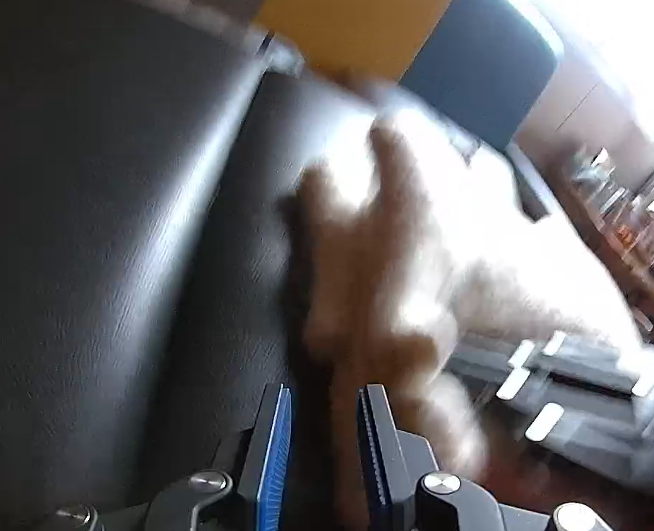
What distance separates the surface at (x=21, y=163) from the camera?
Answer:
Roughly 0.195 meters.
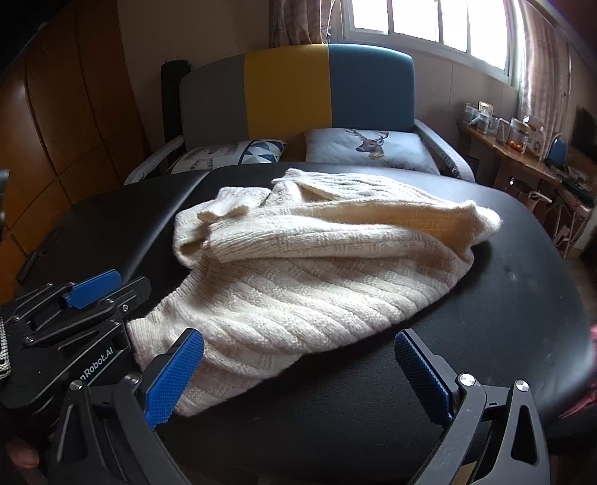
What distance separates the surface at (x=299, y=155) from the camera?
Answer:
Roughly 0.952 meters.
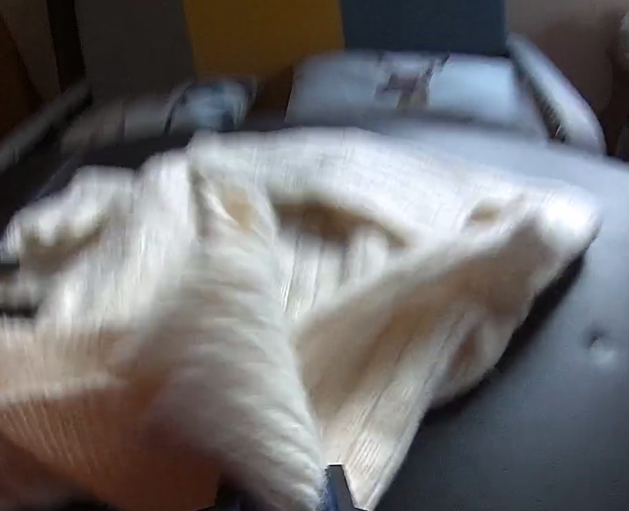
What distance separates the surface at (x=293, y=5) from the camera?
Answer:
Roughly 0.841 meters.
